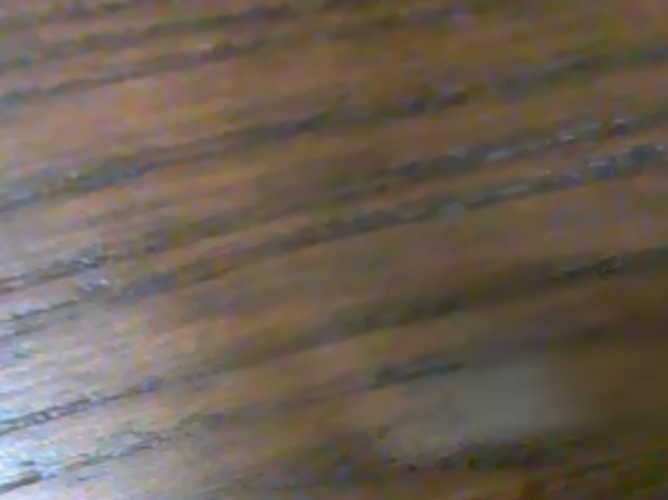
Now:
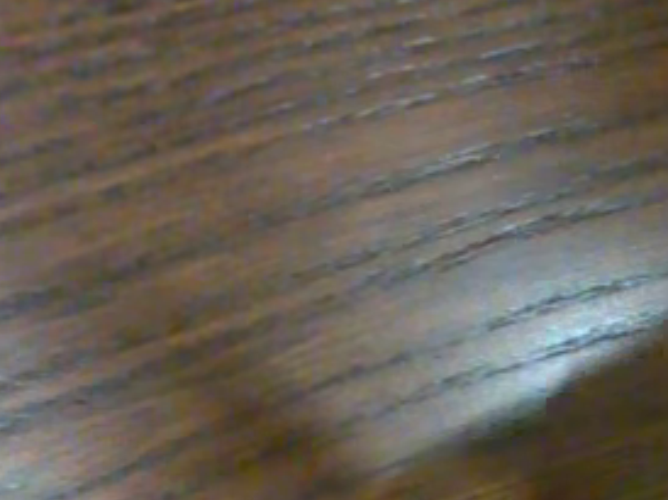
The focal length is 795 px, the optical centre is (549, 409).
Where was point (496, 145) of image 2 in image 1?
[245, 131]
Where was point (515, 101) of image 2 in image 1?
[264, 77]
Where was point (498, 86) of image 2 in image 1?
[237, 58]
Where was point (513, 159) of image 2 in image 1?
[271, 150]
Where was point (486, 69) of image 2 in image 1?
[216, 36]
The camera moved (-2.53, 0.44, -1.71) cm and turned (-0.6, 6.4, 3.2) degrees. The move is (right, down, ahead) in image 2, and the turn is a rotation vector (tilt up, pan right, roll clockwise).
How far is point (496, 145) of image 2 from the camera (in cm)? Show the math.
In image 1: (245, 131)
Lens distortion: small
Corrected for the turn = (245, 131) rotated by (0.6, -6.4, -3.2) degrees = (120, 128)
Parallax in x = 120 - 496 = -376 px
Pixels from centre = 120 - 549 = -429 px
Depth = (focal length × move right - pixels from centre × move ahead) / parallax = (795 × (-2.53) - (-429) × (-1.71)) / (-376) = (-2011.35 - 733.59) / (-376) = -2744.94 / (-376) = 7.3 cm
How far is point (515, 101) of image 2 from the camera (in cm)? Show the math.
In image 1: (264, 77)
Lens distortion: small
Corrected for the turn = (264, 77) rotated by (0.6, -6.4, -3.2) degrees = (138, 70)
Parallax in x = 138 - 515 = -377 px
Pixels from centre = 138 - 549 = -411 px
Depth = (focal length × move right - pixels from centre × move ahead) / parallax = (795 × (-2.53) - (-411) × (-1.71)) / (-377) = (-2011.35 - 702.81) / (-377) = -2714.16 / (-377) = 7.2 cm
